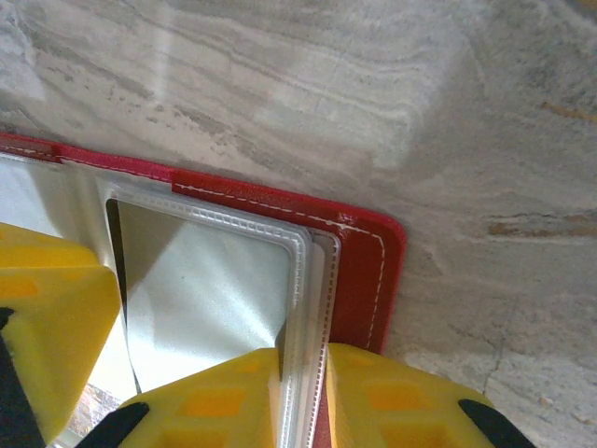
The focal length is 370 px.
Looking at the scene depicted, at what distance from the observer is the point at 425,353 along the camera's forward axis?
0.279ft

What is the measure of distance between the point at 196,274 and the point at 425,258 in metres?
0.058

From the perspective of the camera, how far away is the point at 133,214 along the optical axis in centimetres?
9.8

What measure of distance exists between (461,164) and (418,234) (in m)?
0.016

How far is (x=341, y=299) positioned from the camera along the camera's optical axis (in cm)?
8.4

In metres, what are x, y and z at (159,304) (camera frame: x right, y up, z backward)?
(-0.042, -0.024, -0.108)

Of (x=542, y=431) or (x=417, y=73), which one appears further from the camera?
(x=542, y=431)

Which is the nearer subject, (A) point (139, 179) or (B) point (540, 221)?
(B) point (540, 221)

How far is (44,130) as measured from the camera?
108 millimetres

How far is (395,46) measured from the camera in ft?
0.199

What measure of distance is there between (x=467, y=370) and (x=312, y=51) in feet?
0.249

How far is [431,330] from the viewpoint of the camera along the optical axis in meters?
0.082

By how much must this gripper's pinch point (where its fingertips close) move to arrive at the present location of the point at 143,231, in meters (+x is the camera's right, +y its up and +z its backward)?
(-0.044, 0.033, -0.005)

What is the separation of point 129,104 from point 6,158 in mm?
58

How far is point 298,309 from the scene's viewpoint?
0.087 m

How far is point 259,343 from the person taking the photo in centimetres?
9.8

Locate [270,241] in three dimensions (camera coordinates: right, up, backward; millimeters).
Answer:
(-7, -4, -83)

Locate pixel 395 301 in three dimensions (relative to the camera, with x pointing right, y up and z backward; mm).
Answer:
(22, -18, -82)

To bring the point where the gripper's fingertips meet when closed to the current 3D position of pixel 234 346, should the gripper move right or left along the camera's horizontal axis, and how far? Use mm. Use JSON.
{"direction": "left", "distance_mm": 19}

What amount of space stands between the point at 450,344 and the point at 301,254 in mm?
39

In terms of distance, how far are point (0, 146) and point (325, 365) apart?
0.399ft

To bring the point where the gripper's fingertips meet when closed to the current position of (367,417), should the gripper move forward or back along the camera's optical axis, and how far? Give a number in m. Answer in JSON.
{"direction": "back", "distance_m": 0.035}

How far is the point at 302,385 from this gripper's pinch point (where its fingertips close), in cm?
0.8

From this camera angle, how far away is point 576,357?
0.071 m

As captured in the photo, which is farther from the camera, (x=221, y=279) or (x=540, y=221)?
(x=221, y=279)
